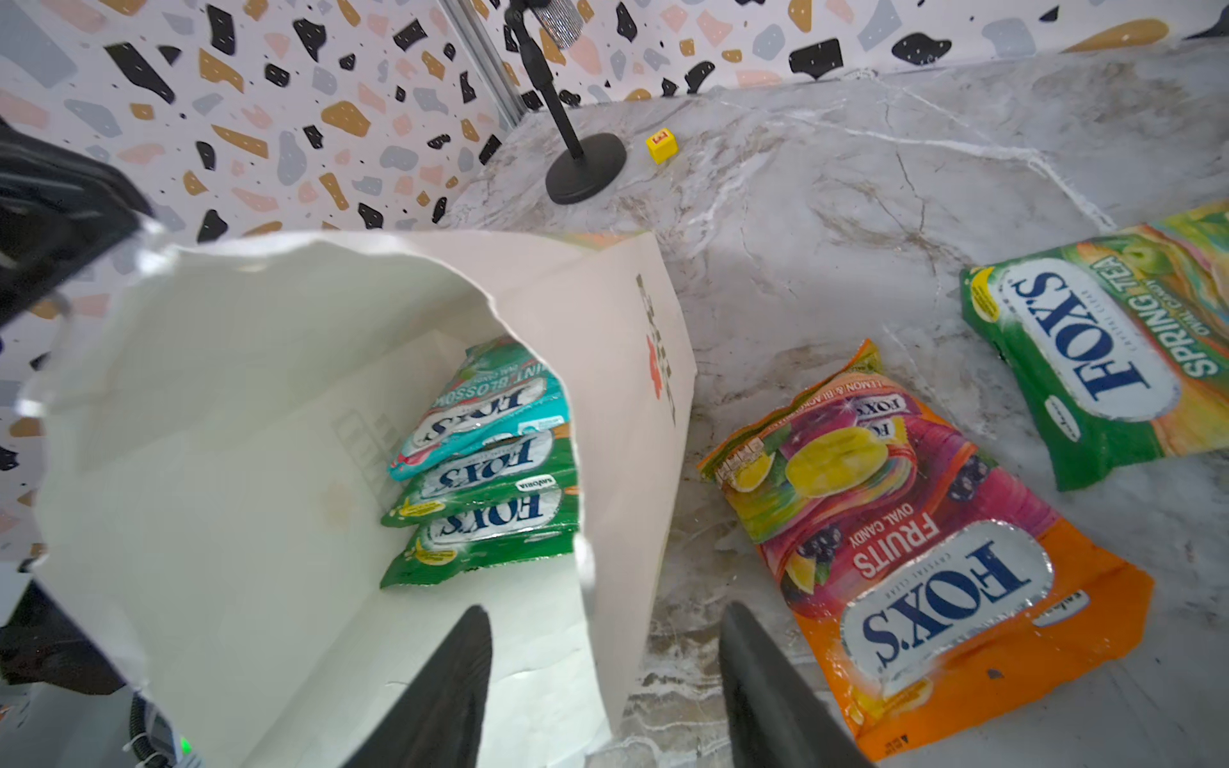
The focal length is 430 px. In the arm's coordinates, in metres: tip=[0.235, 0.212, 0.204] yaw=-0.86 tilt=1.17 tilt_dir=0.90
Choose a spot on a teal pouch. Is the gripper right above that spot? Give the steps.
Teal pouch: at (485, 406)
Going straight down, the gripper lands at: (611, 631)
Error right in the image ≈ -0.105 m
Error up in the image ≈ 0.128 m
Image right, in the arm's axes = (cos(yaw), sin(yaw)) = (cos(-0.86), sin(-0.86)) = (0.652, -0.758)
Image up, in the arm's axes = (-sin(yaw), cos(yaw)) = (0.758, 0.652)
Move = error right × image right + error up × image up = -0.105 × (0.652, -0.758) + 0.128 × (0.758, 0.652) = (0.029, 0.163) m
Goal = tip + move = (0.235, 0.212) + (0.029, 0.163) = (0.264, 0.375) m
Distance to move = √(0.029² + 0.163²) = 0.166 m
Lined up (within 0.02 m)? 0.166 ≥ 0.02, so no
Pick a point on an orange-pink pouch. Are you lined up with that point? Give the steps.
Orange-pink pouch: at (931, 546)
Going straight down, the gripper lands at: (611, 631)
Error right in the image ≈ 0.103 m
Error up in the image ≈ 0.050 m
Image right, in the arm's axes = (cos(yaw), sin(yaw)) = (cos(-0.86), sin(-0.86)) = (0.652, -0.758)
Image up, in the arm's axes = (-sin(yaw), cos(yaw)) = (0.758, 0.652)
Move = error right × image right + error up × image up = 0.103 × (0.652, -0.758) + 0.050 × (0.758, 0.652) = (0.105, -0.045) m
Goal = tip + move = (0.235, 0.212) + (0.105, -0.045) = (0.340, 0.167) m
Distance to move = √(0.105² + (-0.045)²) = 0.114 m
Lined up (within 0.02 m)? 0.114 ≥ 0.02, so no
